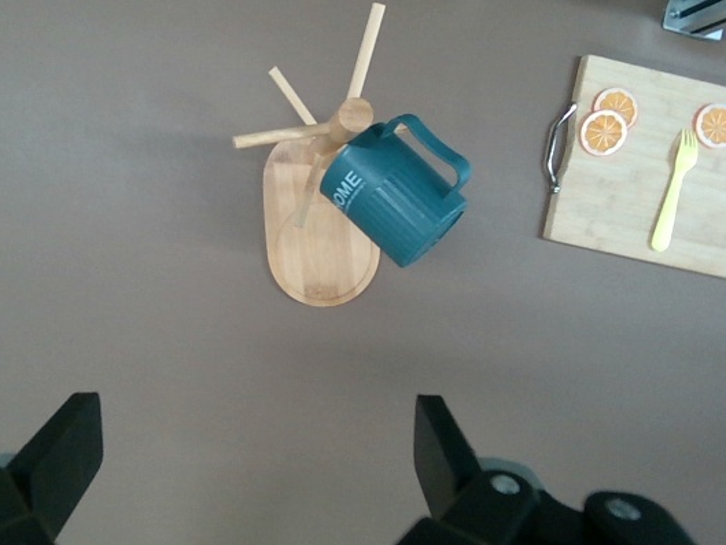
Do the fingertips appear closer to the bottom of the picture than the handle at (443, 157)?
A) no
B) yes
B)

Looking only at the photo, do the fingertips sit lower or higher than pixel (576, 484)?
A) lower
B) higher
B)

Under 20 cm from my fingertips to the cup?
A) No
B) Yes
A)

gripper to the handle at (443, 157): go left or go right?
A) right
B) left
A)

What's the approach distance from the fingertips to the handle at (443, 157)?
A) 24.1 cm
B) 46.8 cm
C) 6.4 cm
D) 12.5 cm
A)

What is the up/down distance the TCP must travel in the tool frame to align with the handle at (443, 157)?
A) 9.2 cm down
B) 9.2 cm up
B)

